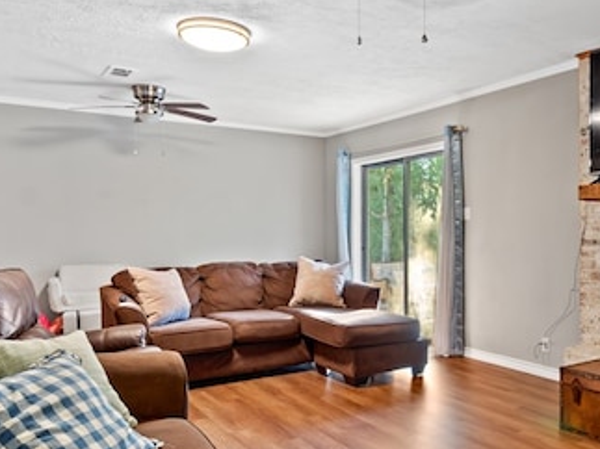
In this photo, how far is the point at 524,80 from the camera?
4496mm

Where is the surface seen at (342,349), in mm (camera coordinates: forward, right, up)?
(4363, 337, -954)

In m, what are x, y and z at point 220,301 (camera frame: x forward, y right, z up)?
(5.44, -0.71, -0.71)

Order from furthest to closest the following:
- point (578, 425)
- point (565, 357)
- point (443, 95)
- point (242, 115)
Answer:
1. point (242, 115)
2. point (443, 95)
3. point (565, 357)
4. point (578, 425)

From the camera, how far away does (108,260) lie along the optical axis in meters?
6.07

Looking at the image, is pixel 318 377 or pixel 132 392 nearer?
pixel 132 392

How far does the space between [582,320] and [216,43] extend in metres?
3.09

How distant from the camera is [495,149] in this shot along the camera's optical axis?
15.8 ft

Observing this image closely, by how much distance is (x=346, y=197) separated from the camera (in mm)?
6711

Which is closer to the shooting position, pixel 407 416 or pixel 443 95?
pixel 407 416

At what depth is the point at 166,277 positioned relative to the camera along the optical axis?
16.4 ft

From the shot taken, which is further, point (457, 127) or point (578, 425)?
point (457, 127)

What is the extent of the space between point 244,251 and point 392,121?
2.24 metres

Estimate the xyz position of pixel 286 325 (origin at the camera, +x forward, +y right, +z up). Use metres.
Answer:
(4.81, -0.09, -0.84)

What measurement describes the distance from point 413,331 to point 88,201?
3492mm

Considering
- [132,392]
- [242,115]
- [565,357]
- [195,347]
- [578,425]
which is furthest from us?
[242,115]

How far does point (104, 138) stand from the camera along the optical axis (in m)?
6.11

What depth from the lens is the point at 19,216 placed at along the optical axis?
572 centimetres

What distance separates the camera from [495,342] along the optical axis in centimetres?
480

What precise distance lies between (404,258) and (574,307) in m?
2.32

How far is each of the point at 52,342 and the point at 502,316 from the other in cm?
364

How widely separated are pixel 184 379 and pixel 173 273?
2729 mm

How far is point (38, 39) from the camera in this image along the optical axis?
403 centimetres
